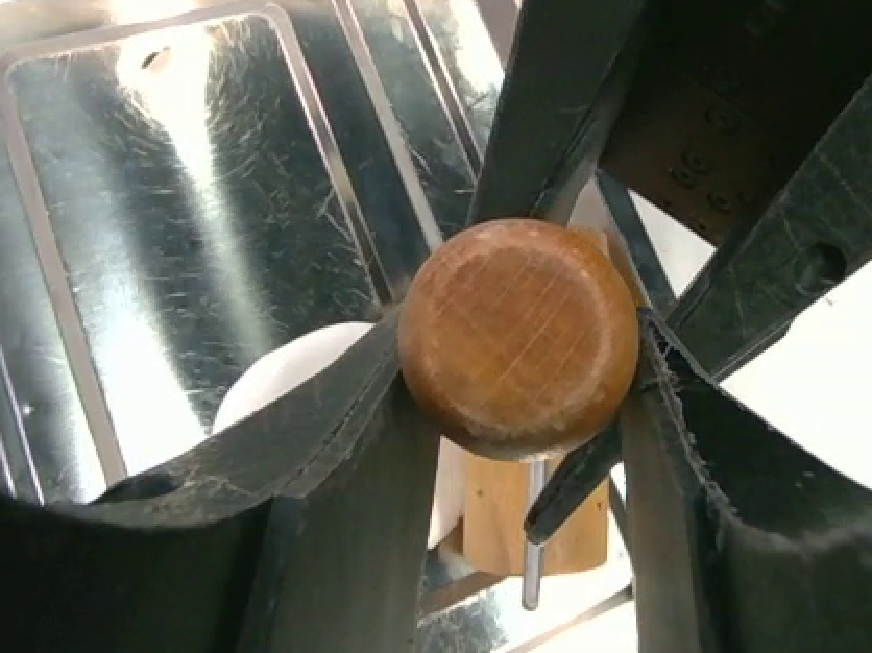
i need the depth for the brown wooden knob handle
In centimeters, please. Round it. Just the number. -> 10
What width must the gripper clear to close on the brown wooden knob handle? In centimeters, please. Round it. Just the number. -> 3
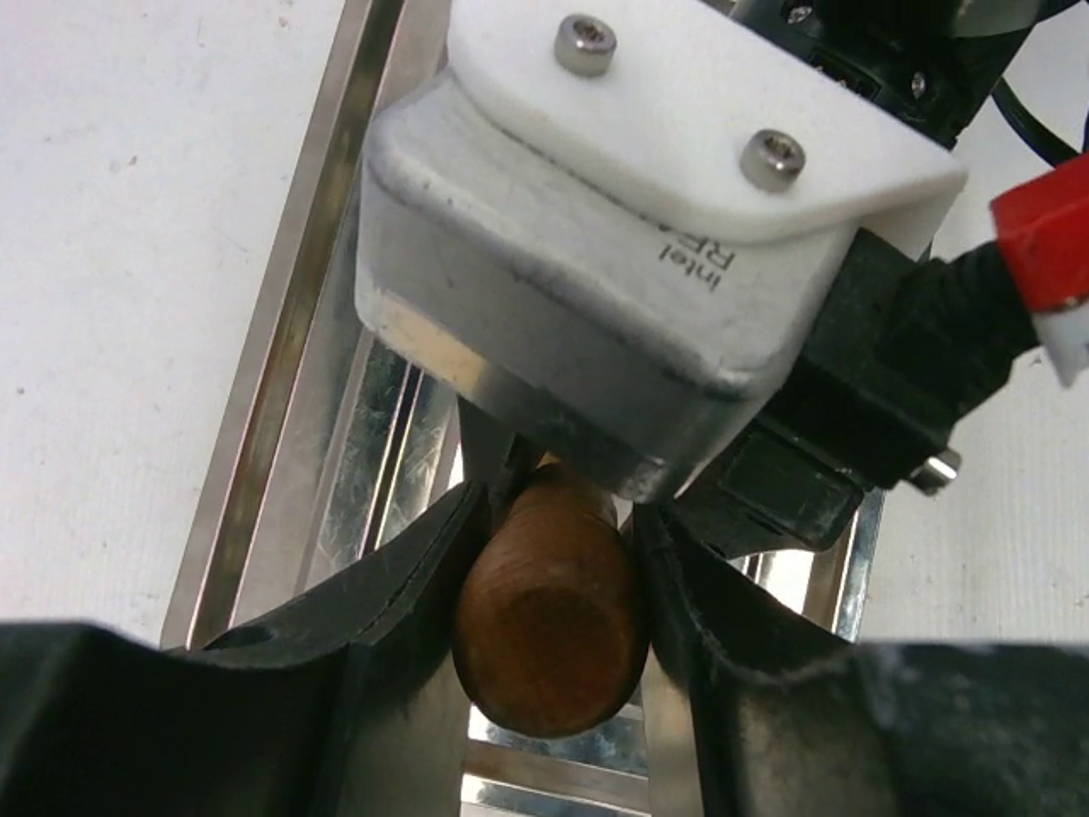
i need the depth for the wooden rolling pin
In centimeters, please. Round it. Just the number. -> 10
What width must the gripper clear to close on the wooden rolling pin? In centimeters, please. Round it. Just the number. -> 3
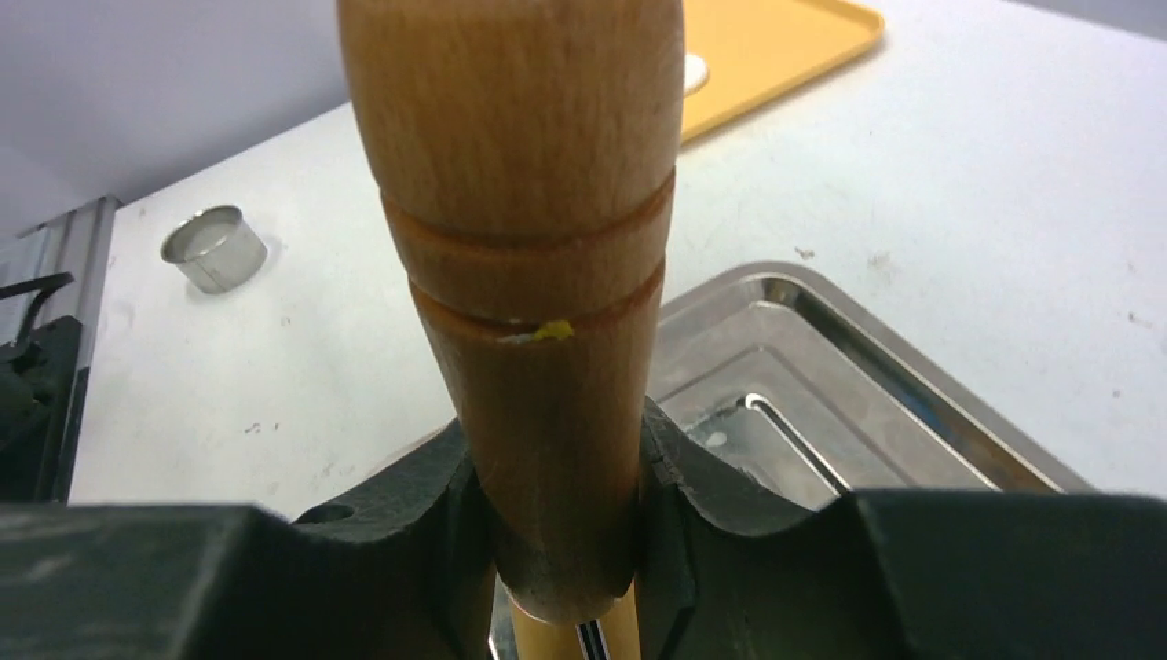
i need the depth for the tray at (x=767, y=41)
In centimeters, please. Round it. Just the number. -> 47
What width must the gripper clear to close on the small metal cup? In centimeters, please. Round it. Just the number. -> 5
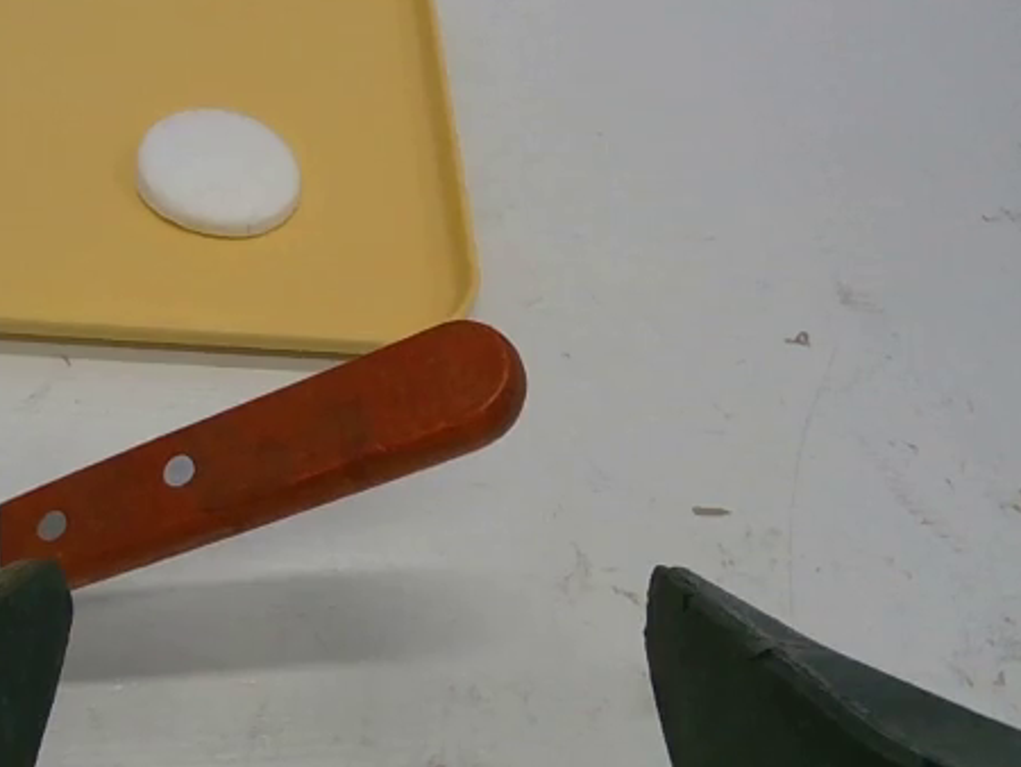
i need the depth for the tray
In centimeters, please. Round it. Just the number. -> 36
